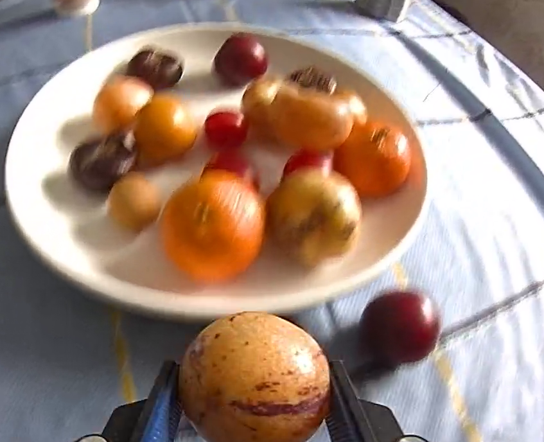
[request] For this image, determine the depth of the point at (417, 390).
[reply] Roughly 178 mm.
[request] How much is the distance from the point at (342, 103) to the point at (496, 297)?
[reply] Roughly 152 mm.
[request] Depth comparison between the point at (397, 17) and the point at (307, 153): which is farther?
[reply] The point at (397, 17).
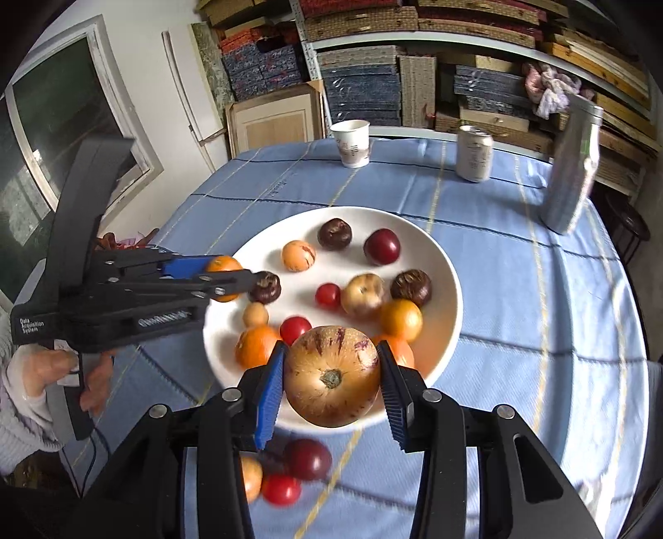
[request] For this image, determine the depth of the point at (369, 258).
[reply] Roughly 273 mm.
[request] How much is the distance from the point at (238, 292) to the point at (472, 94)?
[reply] Roughly 1260 mm.
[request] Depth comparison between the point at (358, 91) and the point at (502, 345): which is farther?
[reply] The point at (358, 91).
